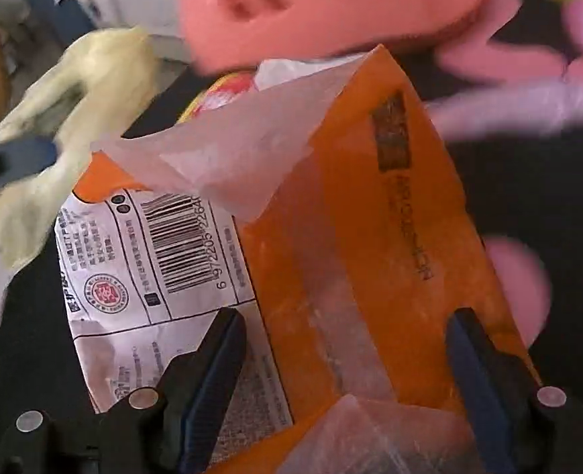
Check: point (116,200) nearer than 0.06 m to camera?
no

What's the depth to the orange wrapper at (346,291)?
approx. 0.11 m

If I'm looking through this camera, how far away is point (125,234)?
approx. 0.11 m

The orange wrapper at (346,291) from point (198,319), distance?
approx. 0.04 m

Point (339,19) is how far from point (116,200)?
approx. 0.14 m

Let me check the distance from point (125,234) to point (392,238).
approx. 0.08 m

